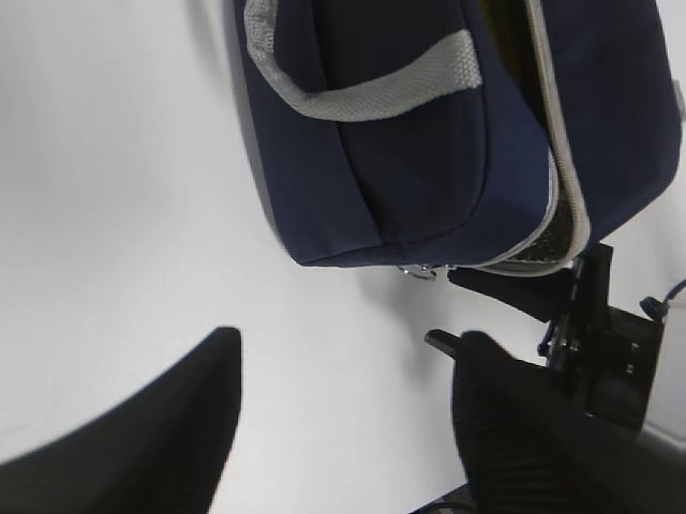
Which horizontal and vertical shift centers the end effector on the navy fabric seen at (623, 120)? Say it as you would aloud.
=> Right: twelve centimetres, then up: four centimetres
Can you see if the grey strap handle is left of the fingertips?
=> No
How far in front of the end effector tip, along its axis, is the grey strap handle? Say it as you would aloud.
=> Eight centimetres
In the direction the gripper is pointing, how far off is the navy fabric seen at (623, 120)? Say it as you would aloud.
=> Thirteen centimetres
